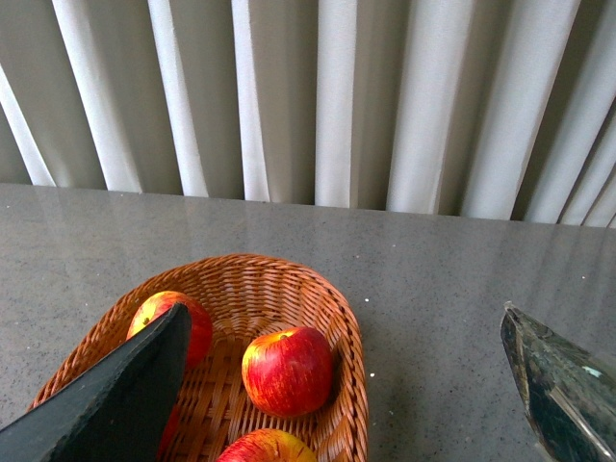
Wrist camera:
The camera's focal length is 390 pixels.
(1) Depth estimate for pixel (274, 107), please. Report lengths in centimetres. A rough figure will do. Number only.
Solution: 60
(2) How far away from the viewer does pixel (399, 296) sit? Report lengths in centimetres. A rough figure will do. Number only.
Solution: 49
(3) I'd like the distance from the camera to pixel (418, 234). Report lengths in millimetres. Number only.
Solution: 617
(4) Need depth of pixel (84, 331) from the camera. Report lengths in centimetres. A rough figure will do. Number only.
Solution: 43
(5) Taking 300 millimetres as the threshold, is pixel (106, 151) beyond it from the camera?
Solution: yes
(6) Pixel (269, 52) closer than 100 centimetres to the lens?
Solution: yes
